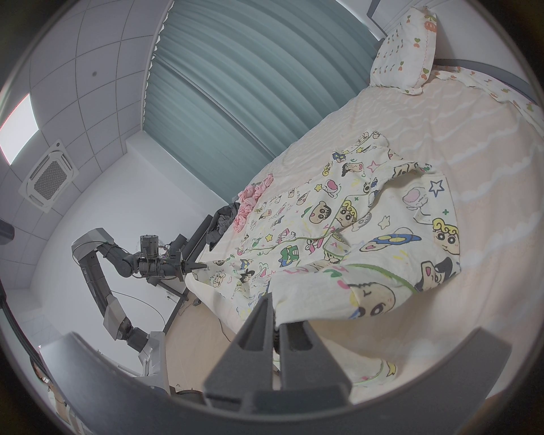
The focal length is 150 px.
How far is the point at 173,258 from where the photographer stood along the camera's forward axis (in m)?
0.39

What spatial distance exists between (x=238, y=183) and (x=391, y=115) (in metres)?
2.36

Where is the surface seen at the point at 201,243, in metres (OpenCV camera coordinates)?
(-1.250, 0.451, 2.452)

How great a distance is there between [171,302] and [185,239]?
1.23 meters

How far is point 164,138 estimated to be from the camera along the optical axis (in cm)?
223.8

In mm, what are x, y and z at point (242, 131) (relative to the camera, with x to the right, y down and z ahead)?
(-370, -1105, 1698)

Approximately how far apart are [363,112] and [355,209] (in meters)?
0.58

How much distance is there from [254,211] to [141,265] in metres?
0.50

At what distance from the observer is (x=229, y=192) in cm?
275.9

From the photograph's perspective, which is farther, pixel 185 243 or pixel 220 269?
pixel 185 243

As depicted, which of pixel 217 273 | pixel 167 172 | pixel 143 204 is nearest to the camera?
pixel 217 273

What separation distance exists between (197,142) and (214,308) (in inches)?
97.33

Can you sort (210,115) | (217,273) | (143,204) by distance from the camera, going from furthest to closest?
(143,204), (210,115), (217,273)

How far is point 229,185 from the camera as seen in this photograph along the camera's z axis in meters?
2.58

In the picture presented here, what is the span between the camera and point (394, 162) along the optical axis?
7.48 inches

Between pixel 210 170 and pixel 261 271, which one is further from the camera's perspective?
pixel 210 170

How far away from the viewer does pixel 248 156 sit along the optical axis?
1.97m

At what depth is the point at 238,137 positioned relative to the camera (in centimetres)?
178.2

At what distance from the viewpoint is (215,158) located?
220.9 centimetres

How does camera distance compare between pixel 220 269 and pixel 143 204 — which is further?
pixel 143 204

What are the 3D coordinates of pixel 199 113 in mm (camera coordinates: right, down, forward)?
(-1007, -1458, 1646)

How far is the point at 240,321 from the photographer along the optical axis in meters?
0.28

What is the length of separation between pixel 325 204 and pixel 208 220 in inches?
108.78
